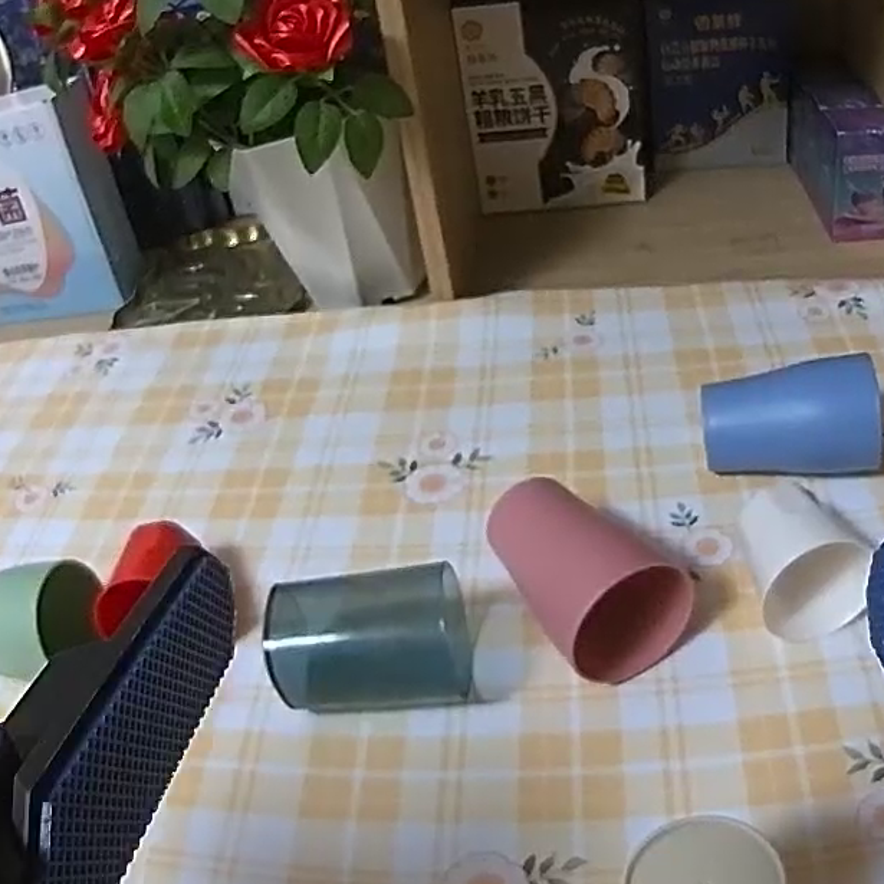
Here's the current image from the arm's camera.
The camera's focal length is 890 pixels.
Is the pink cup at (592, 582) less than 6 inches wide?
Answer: yes
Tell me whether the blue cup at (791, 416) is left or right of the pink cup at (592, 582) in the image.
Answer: right
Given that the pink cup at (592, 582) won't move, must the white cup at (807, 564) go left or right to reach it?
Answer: left
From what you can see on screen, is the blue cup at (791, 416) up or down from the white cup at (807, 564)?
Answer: up
